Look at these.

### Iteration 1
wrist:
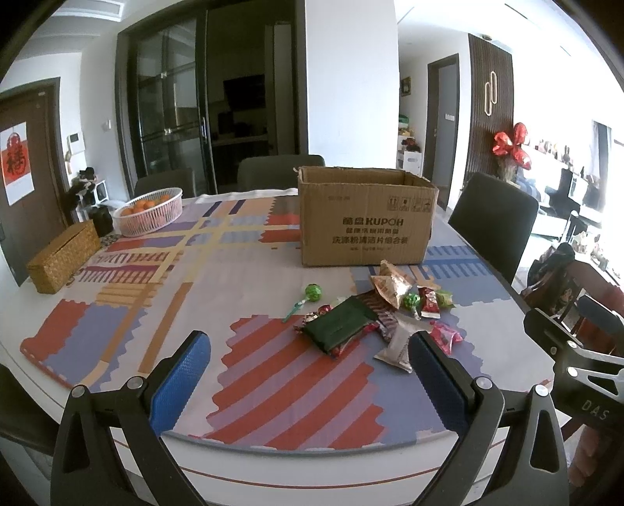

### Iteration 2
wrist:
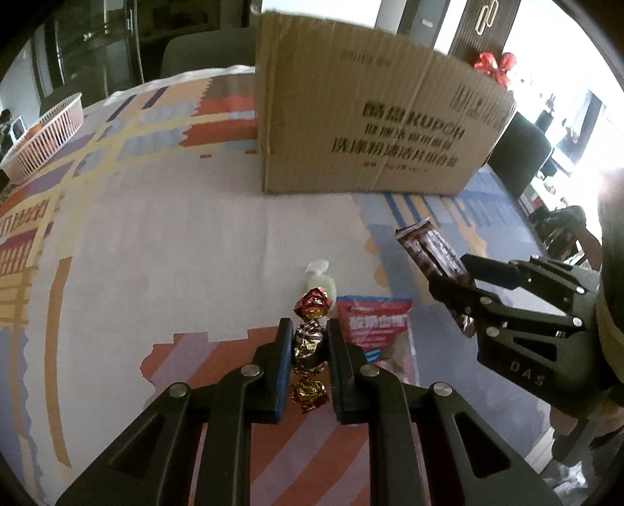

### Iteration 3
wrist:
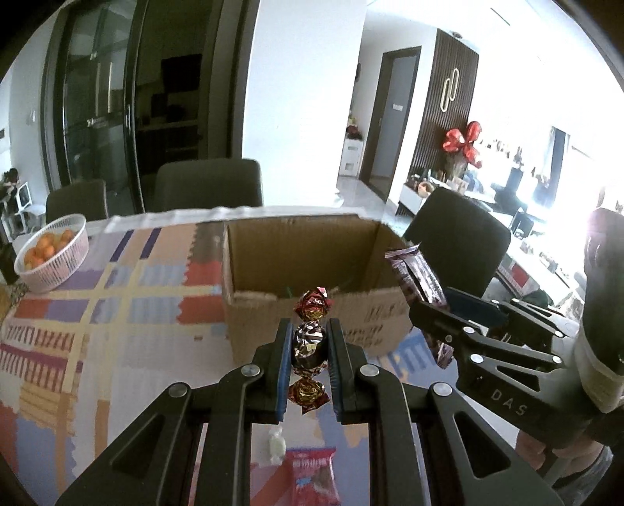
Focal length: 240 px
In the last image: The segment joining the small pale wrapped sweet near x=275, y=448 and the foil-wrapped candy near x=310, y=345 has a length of 0.203 m.
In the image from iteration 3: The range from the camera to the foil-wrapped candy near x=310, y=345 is 0.109 m.
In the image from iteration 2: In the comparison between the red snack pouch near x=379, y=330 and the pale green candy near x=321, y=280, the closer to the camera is the red snack pouch.
